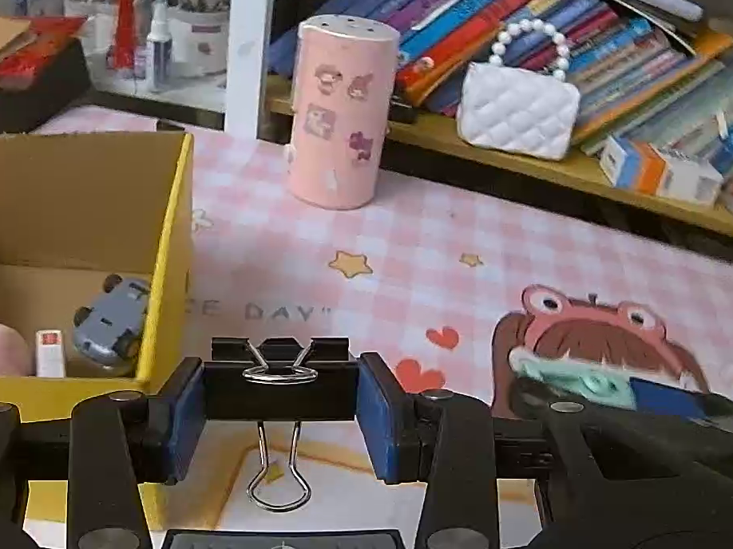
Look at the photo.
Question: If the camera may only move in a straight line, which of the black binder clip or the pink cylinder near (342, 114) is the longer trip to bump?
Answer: the pink cylinder

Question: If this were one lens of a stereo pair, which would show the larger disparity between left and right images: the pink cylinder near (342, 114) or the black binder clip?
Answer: the black binder clip

